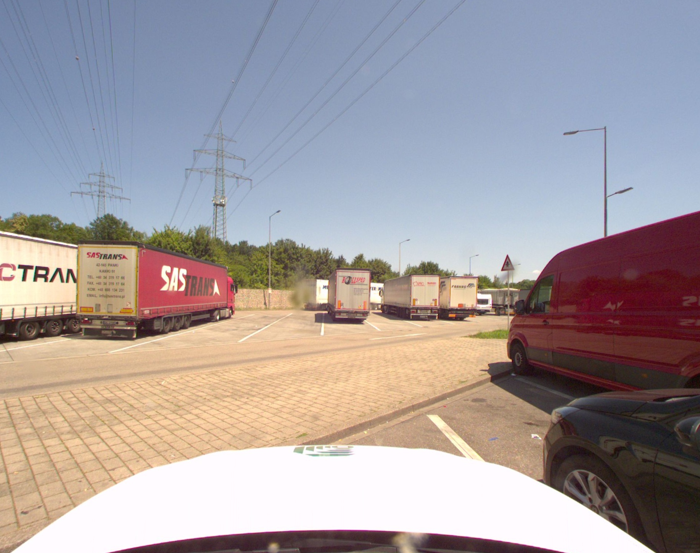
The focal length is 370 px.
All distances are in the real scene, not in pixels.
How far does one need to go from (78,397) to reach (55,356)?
738 centimetres

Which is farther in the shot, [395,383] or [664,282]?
[395,383]

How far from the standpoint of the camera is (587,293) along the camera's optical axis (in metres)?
6.13

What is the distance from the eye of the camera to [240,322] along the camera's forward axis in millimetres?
25586

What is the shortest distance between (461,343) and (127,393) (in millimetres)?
10606

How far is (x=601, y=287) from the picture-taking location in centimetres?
582

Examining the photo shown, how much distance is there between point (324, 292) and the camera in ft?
159

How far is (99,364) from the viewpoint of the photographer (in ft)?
29.5

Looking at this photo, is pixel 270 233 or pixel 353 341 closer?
pixel 353 341

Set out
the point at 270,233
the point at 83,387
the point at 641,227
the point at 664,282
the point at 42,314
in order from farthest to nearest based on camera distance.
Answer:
the point at 270,233
the point at 42,314
the point at 83,387
the point at 641,227
the point at 664,282

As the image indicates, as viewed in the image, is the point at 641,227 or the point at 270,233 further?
the point at 270,233

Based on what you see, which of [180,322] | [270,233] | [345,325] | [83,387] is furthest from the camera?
[270,233]

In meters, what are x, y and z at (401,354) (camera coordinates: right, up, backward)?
(1.37, -2.14, -10.31)

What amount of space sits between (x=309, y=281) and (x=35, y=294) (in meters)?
35.4

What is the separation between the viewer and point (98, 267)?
14217 millimetres

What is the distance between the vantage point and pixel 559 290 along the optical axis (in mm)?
6957

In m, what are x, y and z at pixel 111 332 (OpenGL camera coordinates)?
(-9.92, -2.26, -14.36)

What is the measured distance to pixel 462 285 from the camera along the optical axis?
33.8 m

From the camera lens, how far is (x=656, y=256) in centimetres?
490

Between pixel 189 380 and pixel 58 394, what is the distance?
1.98 meters

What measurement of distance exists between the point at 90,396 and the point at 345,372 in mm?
4464

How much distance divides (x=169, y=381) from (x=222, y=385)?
106 centimetres

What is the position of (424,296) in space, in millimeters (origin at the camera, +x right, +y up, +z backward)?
(6189, -1805, -32581)
